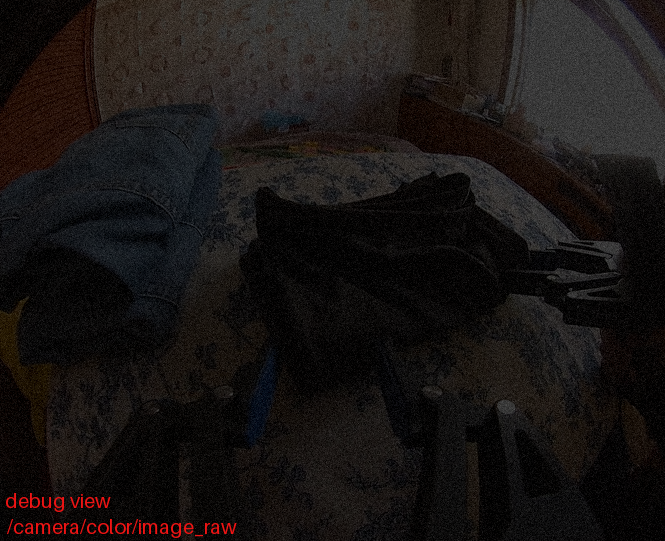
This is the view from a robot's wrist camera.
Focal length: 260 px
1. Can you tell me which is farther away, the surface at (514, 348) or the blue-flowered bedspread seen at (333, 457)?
the surface at (514, 348)
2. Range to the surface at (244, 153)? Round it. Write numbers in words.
one hundred four centimetres
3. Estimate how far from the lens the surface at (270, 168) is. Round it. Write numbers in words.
thirty-two centimetres
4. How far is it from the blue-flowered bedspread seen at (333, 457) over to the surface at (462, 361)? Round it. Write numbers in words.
ten centimetres
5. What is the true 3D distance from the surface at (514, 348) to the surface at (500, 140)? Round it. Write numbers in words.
one hundred fifty-four centimetres
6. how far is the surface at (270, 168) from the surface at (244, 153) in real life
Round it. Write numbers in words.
ninety centimetres
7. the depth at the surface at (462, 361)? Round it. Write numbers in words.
fourteen centimetres
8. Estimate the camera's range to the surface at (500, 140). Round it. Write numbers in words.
one hundred ten centimetres
